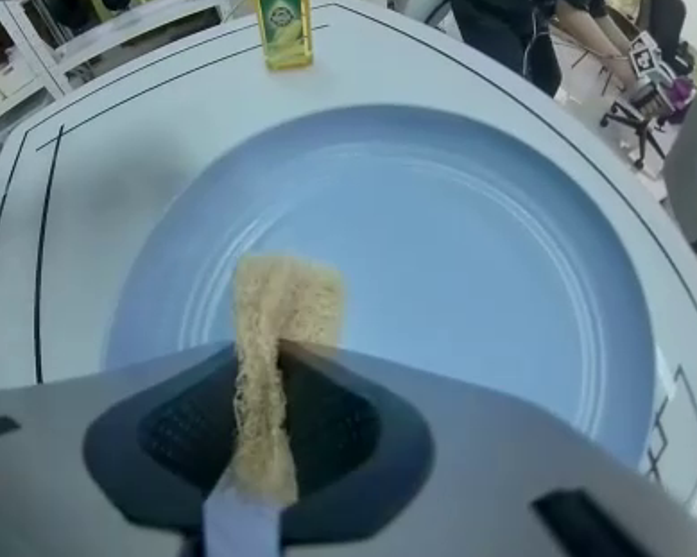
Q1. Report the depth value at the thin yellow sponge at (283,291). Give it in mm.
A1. 103mm

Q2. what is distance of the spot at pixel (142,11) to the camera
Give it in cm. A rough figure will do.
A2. 66cm

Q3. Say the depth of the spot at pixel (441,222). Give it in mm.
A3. 155mm

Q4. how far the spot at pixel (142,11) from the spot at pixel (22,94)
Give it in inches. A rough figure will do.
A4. 32in

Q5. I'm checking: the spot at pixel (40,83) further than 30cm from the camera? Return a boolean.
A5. True

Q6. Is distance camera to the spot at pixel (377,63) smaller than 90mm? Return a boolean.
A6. False

